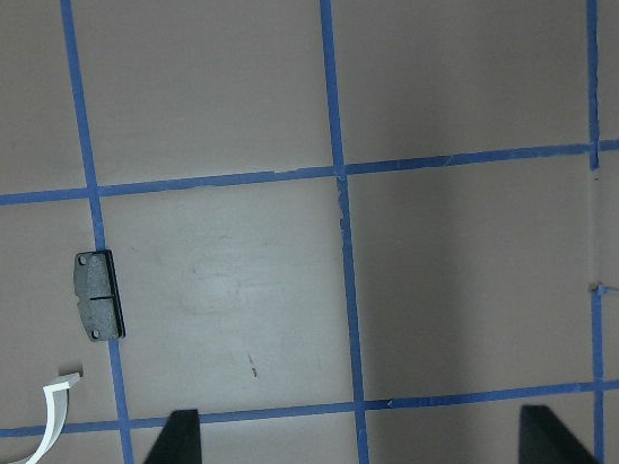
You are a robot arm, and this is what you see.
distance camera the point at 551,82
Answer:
19.2 inches.
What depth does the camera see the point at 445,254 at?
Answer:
20.1 inches.
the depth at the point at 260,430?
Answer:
21.2 inches.
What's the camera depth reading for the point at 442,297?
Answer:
20.3 inches.
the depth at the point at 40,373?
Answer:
21.0 inches.
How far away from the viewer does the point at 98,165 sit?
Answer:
19.9 inches.
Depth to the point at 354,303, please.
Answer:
20.4 inches.
